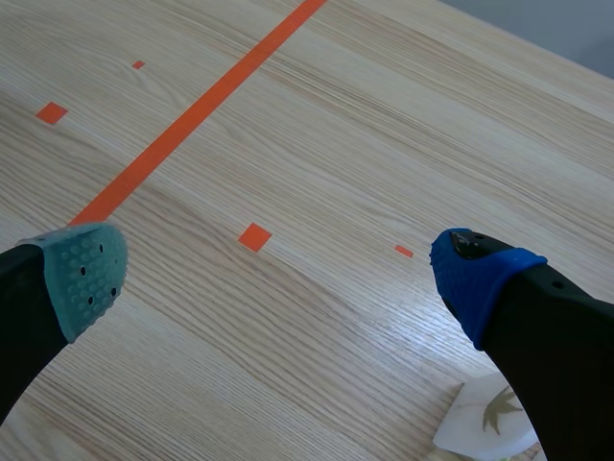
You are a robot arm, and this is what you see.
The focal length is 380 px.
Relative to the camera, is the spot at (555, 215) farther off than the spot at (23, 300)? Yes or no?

yes

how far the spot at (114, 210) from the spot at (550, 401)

about 30.6 cm

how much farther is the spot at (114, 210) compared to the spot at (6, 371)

about 22.1 cm

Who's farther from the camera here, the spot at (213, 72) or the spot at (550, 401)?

the spot at (213, 72)

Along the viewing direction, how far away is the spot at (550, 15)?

about 116.4 cm

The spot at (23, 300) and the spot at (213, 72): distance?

about 34.1 cm

